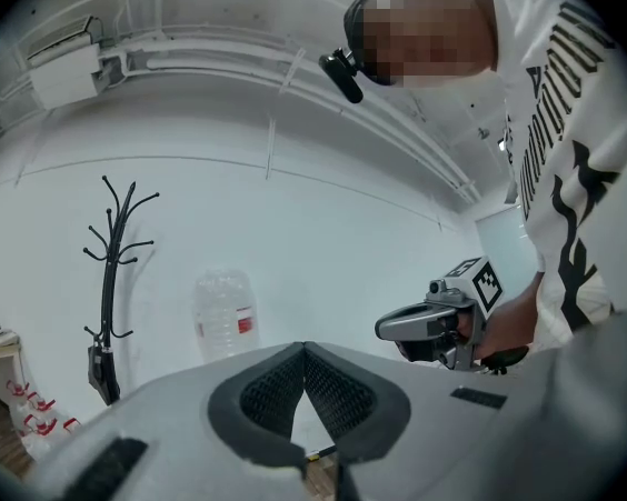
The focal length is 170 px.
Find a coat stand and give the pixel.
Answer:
[110,289]

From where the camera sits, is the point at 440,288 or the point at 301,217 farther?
the point at 301,217

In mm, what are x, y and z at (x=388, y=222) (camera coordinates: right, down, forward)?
(748, -281, 1608)

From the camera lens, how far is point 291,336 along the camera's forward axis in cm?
92.9

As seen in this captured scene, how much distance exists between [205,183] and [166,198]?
0.267m

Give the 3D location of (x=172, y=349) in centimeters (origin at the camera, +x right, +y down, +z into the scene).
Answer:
(-73.6, 51.6, 62.6)

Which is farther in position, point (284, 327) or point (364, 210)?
point (364, 210)

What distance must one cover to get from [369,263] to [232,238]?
104.5cm

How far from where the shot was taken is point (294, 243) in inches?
43.48

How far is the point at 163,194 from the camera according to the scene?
806 millimetres

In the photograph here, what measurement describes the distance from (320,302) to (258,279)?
432mm

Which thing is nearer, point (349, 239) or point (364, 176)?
point (349, 239)

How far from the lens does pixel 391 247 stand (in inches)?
60.35

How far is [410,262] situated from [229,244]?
5.447 ft

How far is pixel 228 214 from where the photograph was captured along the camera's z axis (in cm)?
96.4

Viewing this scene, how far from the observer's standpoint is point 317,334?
99.9 cm

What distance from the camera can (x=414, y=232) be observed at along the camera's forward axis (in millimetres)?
1788

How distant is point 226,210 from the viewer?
96.4cm
